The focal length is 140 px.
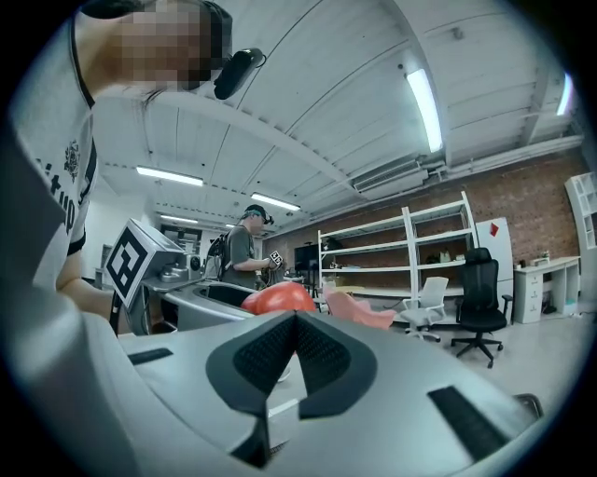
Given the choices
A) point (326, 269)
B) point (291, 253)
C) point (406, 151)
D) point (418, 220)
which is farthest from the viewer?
point (291, 253)

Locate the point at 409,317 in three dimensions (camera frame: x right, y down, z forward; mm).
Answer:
(1280, 916, 1221)

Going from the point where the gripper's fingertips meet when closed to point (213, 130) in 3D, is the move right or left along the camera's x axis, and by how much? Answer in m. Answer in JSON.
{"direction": "left", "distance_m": 1.046}

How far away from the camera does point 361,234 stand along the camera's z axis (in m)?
2.809

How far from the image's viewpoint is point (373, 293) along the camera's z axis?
2.004 meters

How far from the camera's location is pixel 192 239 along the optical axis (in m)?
4.433

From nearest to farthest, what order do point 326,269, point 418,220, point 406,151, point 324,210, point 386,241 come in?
1. point 406,151
2. point 418,220
3. point 386,241
4. point 326,269
5. point 324,210

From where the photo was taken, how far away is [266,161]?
200.3cm

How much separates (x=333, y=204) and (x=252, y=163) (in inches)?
87.22

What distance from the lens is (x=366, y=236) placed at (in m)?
2.774

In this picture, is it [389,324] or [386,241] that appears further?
[386,241]

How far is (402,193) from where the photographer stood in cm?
221.0

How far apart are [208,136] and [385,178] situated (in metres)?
2.695

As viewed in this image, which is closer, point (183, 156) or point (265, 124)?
point (265, 124)

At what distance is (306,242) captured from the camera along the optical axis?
3993 mm

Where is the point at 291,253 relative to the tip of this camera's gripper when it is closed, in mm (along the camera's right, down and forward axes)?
(-204, 499, 4494)

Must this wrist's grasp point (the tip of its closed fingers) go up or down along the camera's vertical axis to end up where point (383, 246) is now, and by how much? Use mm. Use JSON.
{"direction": "down", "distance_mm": 92}

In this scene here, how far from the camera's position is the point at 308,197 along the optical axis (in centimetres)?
314.4

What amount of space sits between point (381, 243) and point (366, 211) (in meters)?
0.772

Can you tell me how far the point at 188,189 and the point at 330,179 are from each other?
2.997m

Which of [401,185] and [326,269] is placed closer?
[401,185]

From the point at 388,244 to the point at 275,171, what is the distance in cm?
219.5

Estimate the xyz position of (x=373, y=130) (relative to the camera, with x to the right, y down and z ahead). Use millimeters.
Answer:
(951, -1340, 1388)

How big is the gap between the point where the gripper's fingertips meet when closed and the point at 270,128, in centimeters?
188.8

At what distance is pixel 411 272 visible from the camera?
5.299ft

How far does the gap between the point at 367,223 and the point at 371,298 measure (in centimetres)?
153.4

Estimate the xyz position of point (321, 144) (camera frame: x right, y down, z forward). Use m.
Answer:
(0.319, -1.260, 1.696)
